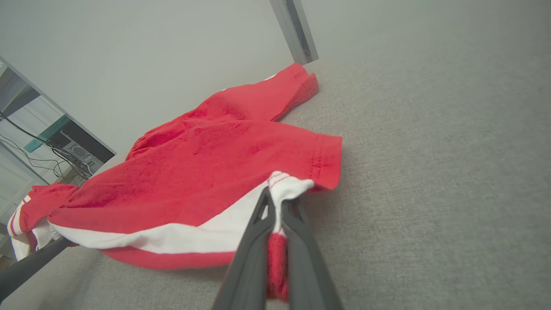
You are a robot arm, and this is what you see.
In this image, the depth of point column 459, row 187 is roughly 11.7 cm.
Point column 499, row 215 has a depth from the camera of 10.1 cm.
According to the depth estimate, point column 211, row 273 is 16.0 cm from the camera.
